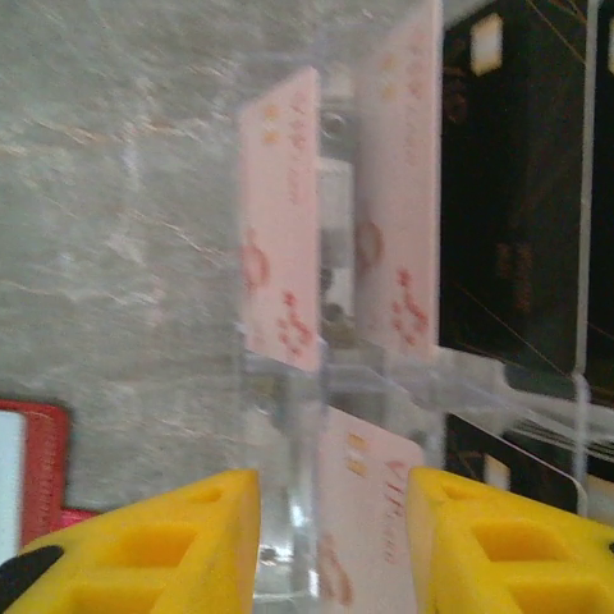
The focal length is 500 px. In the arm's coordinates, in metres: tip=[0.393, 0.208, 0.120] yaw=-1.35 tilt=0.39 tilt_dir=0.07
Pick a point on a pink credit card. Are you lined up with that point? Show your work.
Pink credit card: at (365, 518)
Spot straight below the gripper: (317, 377)
Offset right in the image ≈ 0.010 m
Offset up in the image ≈ -0.027 m
Image right, in the arm's axes = (cos(yaw), sin(yaw)) = (cos(-1.35), sin(-1.35)) = (0.219, -0.976)
Image up, in the arm's axes = (-sin(yaw), cos(yaw)) = (0.976, 0.219)
Move = offset right * image right + offset up * image up = 0.010 * (0.219, -0.976) + (-0.027) * (0.976, 0.219) = (-0.024, -0.016) m
Goal = tip + move = (0.393, 0.208) + (-0.024, -0.016) = (0.369, 0.192) m
Length of the move = sqrt((-0.024)^2 + (-0.016)^2) = 0.029 m
Lined up (within 0.02 m)? 0.029 >= 0.02, so no
